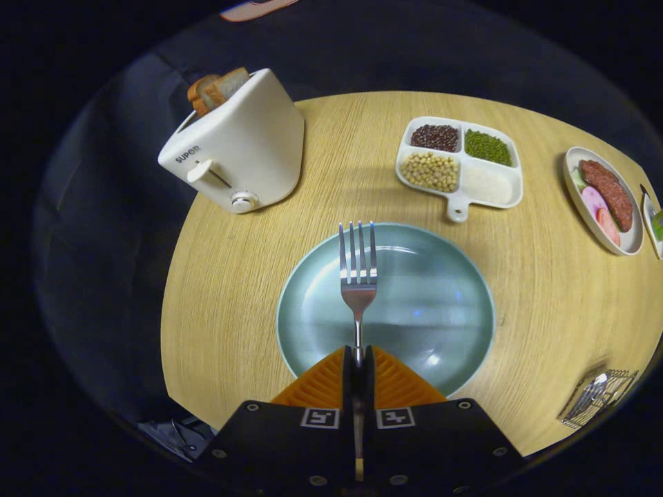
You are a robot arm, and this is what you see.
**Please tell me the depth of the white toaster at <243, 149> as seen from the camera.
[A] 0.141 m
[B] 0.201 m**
B

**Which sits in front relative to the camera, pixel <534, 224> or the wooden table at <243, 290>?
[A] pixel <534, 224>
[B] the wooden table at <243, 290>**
A

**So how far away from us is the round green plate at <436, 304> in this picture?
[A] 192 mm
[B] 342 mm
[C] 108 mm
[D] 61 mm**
A

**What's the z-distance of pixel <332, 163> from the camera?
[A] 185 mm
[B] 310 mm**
B

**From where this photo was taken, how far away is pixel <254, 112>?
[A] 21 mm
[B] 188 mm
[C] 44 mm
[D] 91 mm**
B

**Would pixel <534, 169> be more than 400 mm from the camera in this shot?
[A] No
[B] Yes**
A

